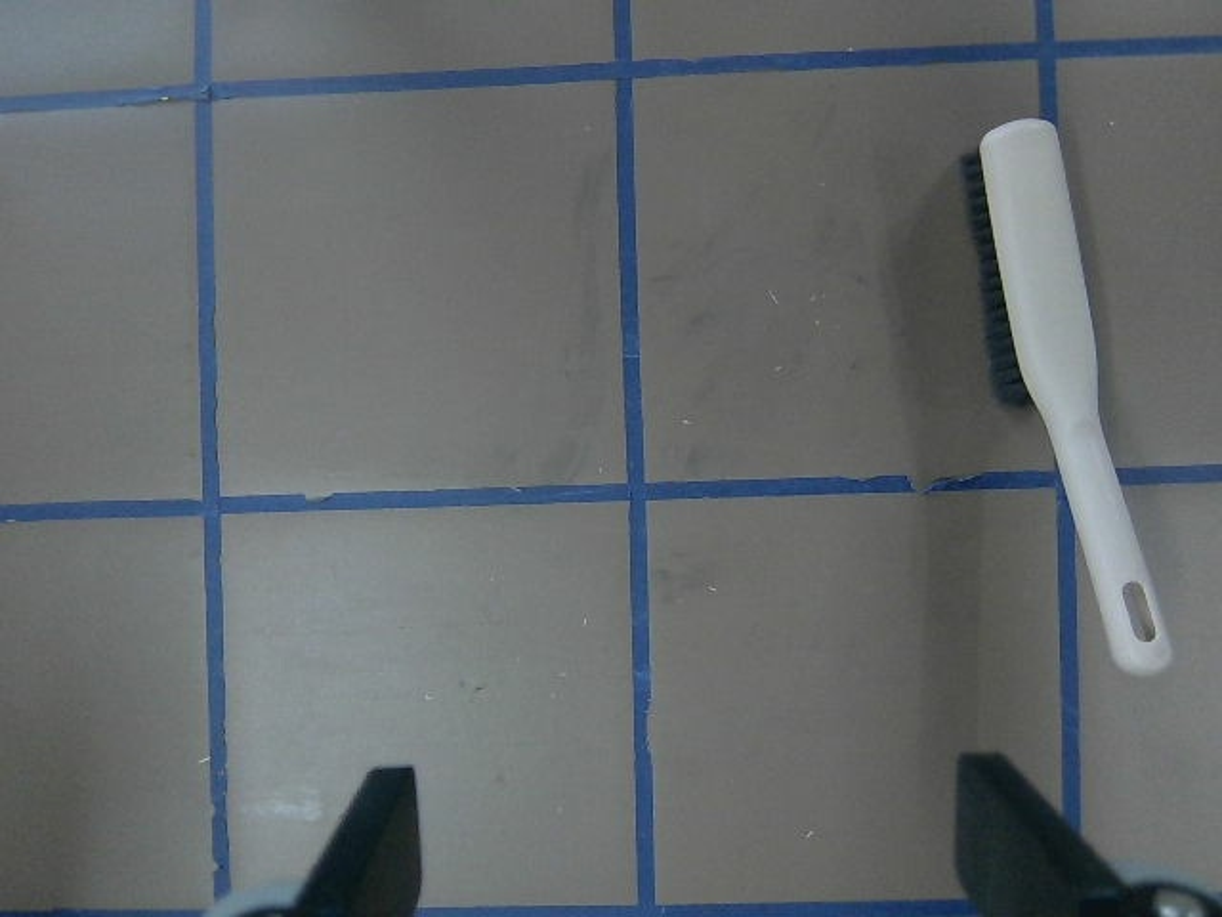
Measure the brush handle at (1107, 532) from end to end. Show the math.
Real size ≈ 12.0 cm
Edge pixels: (1077, 423), (1147, 673)
Size in pixels = sqrt((1147 - 1077)^2 + (673 - 423)^2) = 260 px
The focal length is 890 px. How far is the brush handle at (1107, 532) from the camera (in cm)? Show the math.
Distance from the camera = focal length * real size / size in pixels = 890 * 12.0 / 260 = 41.1 cm
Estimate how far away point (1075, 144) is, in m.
0.487
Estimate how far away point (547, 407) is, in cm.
50.0
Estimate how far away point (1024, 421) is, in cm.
48.9
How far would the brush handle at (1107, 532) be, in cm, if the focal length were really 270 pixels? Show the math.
Distance from the camera = focal length * real size / size in pixels = 270 * 12.0 / 260 = 12.5 cm
